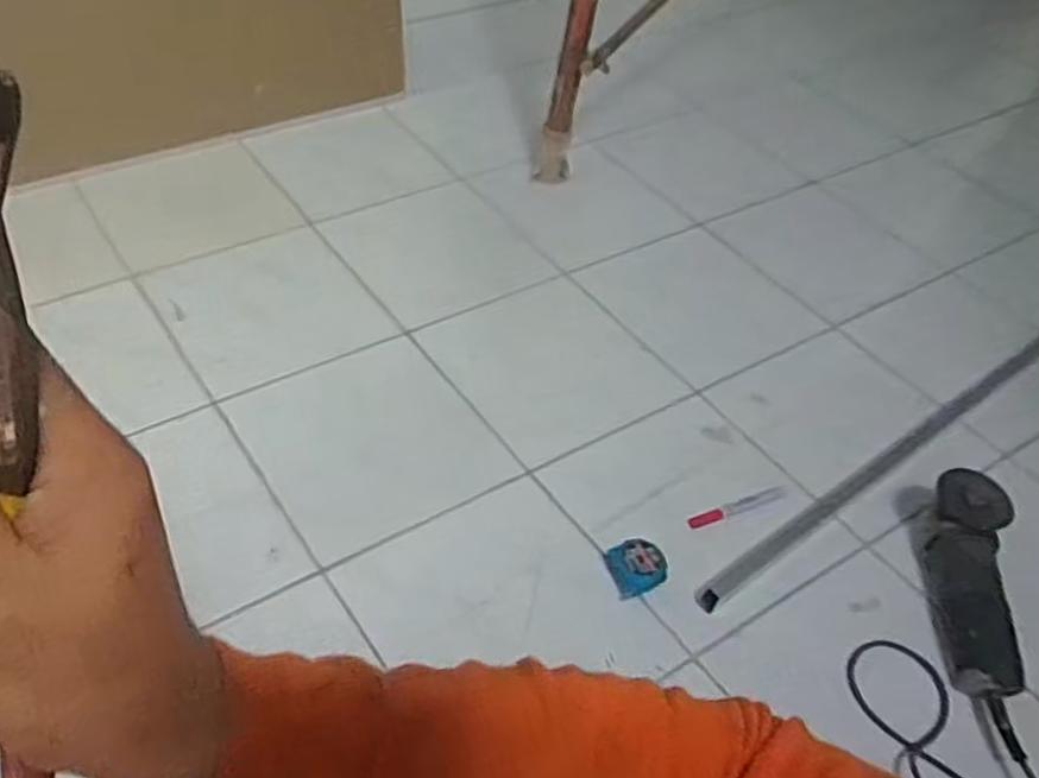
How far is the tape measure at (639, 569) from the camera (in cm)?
93.6
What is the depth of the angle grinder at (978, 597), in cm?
90.5
